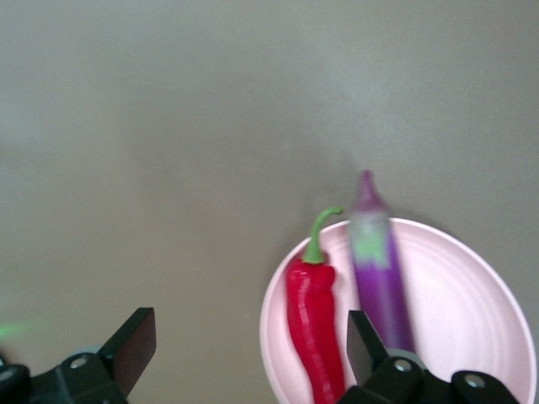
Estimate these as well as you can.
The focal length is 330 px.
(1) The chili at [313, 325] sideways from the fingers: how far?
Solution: 4.3 cm to the right
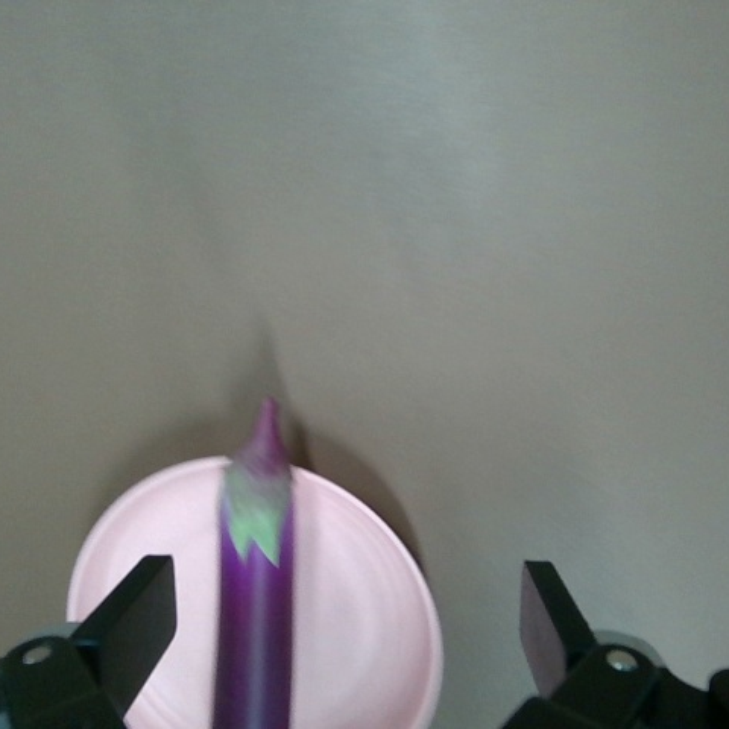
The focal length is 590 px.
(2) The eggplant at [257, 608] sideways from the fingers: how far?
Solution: 4.7 cm to the left
